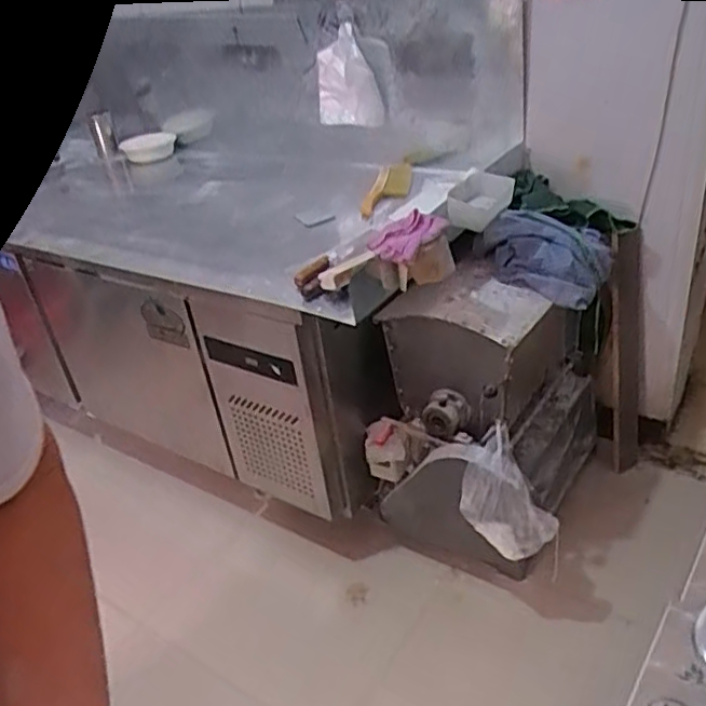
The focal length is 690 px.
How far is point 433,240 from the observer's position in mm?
1284

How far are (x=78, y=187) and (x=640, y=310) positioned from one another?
6.125 ft

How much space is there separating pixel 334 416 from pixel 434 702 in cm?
85.2

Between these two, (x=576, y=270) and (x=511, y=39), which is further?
(x=576, y=270)

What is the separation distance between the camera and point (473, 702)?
1809mm

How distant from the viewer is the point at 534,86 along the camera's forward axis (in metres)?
1.403

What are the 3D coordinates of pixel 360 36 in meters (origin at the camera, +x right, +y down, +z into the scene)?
(0.017, -0.752, 1.642)

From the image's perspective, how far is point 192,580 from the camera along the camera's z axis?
6.257ft

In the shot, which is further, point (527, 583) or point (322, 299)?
point (527, 583)

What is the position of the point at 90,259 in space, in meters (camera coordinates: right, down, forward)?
(-0.685, -0.243, 1.804)

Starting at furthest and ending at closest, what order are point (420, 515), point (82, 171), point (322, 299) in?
point (82, 171)
point (420, 515)
point (322, 299)

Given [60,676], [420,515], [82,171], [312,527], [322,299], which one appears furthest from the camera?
[82,171]

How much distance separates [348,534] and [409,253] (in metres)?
1.029

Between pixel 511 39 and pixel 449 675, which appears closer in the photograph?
pixel 511 39

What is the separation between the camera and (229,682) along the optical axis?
1638 mm

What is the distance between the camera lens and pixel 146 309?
1722 millimetres

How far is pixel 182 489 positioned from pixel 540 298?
4.182 feet

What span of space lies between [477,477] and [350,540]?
2.040ft

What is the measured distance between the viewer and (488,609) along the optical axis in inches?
70.86

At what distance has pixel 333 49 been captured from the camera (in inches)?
67.97

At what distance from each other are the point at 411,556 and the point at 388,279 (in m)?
0.915

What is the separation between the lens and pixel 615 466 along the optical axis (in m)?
2.205

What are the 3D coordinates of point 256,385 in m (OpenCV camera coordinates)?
(-0.227, 0.077, 1.625)
